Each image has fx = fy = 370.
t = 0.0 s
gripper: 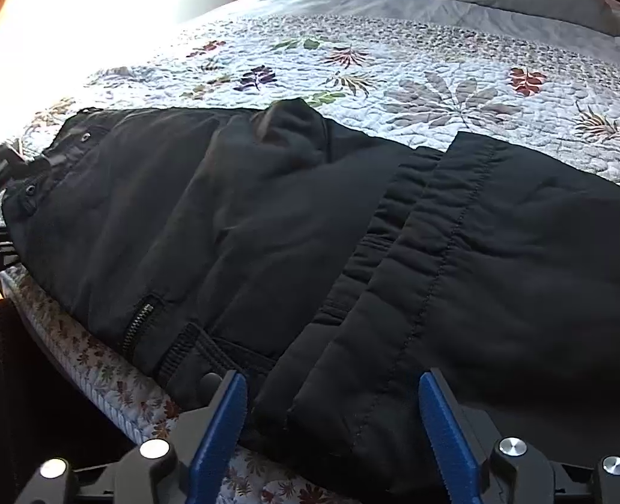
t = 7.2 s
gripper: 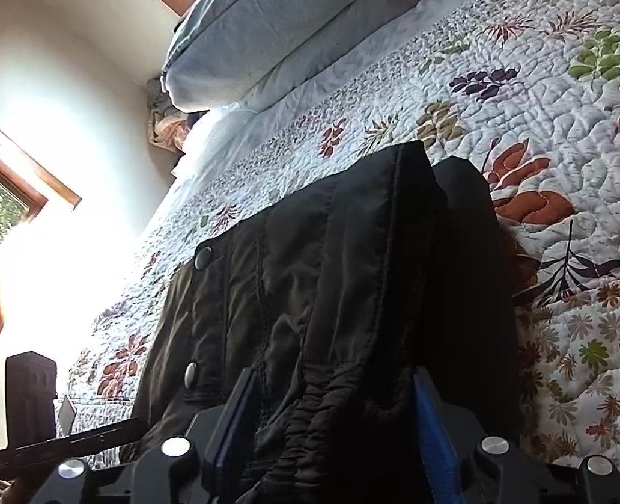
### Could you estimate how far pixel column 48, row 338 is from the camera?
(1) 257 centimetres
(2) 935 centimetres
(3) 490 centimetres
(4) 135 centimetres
4

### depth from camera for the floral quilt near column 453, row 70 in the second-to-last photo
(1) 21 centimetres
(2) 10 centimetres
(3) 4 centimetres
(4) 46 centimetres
4

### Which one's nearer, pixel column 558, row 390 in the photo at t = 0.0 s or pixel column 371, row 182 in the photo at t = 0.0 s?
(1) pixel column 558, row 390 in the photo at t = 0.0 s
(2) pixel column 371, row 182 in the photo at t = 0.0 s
1

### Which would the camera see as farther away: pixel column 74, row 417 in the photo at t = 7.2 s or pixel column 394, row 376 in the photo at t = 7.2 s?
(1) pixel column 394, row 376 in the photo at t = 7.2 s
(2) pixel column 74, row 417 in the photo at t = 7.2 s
2

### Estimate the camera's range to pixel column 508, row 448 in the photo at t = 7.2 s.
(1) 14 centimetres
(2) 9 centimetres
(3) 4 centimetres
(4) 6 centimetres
4

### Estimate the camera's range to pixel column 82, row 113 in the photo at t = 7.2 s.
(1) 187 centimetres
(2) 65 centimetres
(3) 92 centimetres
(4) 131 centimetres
1

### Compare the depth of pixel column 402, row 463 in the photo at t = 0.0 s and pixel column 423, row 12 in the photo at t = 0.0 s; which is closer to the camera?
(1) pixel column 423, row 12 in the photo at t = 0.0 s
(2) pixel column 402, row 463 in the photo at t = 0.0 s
2

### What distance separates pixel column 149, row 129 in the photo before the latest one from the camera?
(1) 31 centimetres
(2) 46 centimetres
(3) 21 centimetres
1

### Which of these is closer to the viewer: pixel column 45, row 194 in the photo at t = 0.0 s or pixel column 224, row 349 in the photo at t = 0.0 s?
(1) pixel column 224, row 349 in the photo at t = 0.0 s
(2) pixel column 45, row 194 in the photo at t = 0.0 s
1

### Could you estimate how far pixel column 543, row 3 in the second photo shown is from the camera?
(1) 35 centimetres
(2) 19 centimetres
1

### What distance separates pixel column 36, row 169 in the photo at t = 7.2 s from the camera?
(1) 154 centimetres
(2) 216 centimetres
1

